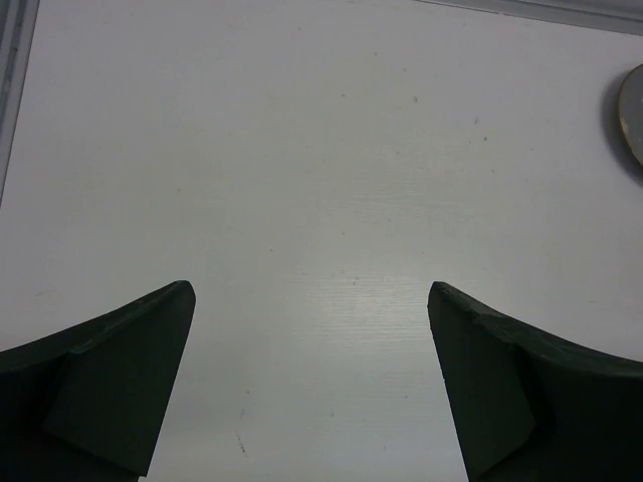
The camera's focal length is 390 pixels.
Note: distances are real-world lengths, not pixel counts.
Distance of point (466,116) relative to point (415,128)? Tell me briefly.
Roughly 7.8 centimetres.

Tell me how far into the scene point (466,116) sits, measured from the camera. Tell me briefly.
Roughly 52.4 centimetres from the viewpoint.

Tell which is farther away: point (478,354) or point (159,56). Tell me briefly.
Probably point (159,56).

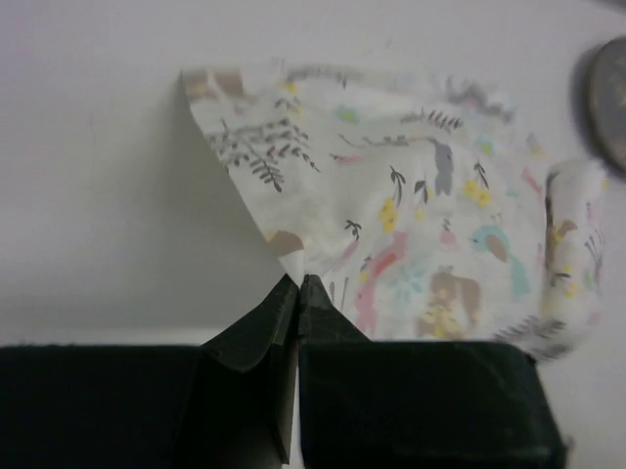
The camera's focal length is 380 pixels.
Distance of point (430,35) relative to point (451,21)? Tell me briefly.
Roughly 4.5 centimetres.

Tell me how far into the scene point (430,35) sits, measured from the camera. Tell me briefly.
Roughly 47.8 centimetres from the viewpoint.

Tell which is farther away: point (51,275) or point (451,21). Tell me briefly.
Probably point (451,21).

